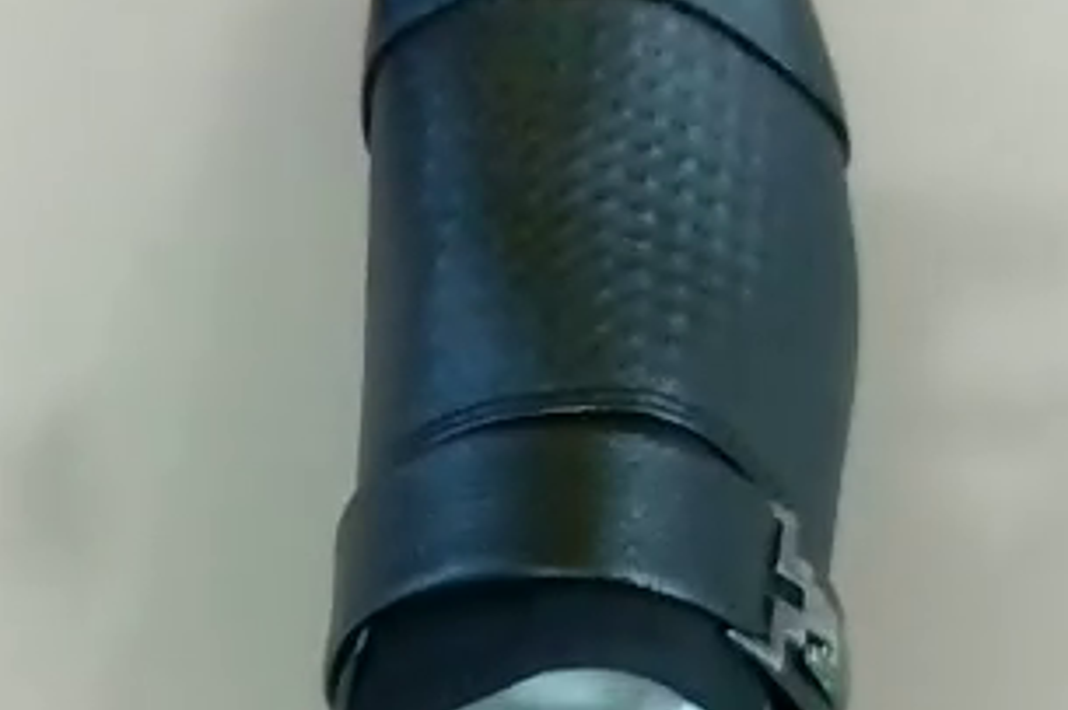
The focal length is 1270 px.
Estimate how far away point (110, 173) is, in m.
0.258
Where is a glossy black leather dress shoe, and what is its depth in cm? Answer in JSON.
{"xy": [607, 330], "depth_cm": 17.3}
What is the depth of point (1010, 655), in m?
0.231
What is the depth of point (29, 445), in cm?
27.1
